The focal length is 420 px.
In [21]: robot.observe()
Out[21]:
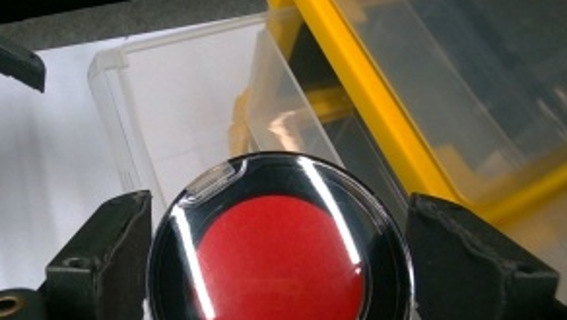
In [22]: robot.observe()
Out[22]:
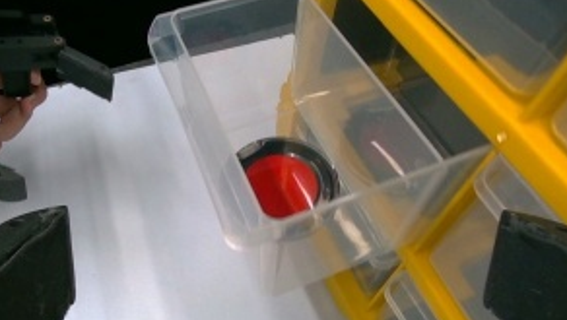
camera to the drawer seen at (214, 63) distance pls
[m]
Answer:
About 0.221 m.
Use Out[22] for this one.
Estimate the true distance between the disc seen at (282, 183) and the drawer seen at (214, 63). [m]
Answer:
Around 0.074 m.
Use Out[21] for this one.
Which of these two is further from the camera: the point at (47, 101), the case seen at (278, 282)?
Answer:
That's the point at (47, 101).
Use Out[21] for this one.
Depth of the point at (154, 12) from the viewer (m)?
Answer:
1.443 m or so.
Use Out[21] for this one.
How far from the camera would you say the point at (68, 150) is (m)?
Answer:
Its depth is about 0.351 m.
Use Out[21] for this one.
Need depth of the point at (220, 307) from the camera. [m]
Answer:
Roughly 0.077 m.
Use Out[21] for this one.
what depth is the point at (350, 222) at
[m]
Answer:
0.086 m from the camera.
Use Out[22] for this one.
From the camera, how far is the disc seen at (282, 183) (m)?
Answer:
Estimated at 0.233 m.
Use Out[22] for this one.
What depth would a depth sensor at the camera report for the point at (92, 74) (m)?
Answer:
Depth: 0.277 m.
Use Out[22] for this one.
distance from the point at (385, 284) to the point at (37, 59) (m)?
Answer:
Roughly 0.264 m.
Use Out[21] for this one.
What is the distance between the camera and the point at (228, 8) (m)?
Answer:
I'd estimate 1.519 m.
